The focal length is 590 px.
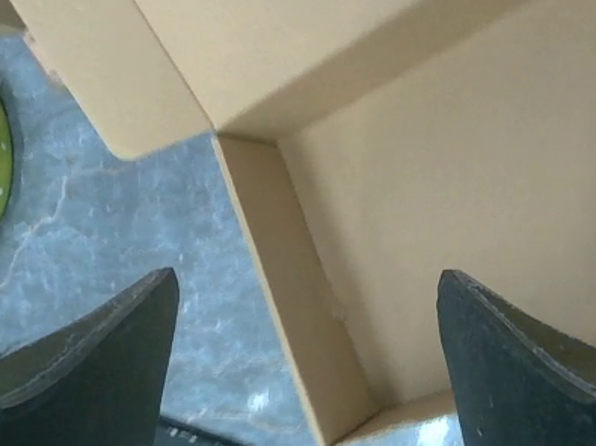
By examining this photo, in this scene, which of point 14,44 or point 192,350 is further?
point 14,44

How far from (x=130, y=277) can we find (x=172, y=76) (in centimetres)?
19.6

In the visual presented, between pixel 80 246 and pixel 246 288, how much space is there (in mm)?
173

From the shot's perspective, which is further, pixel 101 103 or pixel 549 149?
pixel 101 103

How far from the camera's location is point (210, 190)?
0.418 meters

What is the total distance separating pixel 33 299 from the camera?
53.0cm

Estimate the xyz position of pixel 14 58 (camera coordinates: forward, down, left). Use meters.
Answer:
(0.536, -0.151, 0.258)

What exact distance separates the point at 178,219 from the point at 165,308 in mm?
302

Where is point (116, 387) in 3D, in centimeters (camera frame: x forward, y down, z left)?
(10.6, 2.9, 3.2)

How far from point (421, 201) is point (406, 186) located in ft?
0.041

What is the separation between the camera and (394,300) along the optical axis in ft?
1.126

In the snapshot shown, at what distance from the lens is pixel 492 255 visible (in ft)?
1.024

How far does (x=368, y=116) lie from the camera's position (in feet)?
1.142

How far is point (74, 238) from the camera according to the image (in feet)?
1.635

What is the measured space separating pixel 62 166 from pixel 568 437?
495mm

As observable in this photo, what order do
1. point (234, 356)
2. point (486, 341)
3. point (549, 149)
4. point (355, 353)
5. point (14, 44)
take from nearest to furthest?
point (486, 341) → point (549, 149) → point (355, 353) → point (234, 356) → point (14, 44)

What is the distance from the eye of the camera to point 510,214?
306 millimetres

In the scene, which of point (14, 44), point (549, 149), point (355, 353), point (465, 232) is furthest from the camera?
point (14, 44)

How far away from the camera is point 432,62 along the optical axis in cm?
32.7

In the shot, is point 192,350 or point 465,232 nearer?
point 465,232

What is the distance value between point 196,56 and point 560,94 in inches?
7.50

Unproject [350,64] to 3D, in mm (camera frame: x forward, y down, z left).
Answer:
(306, -84, -28)

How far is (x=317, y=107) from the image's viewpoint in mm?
347
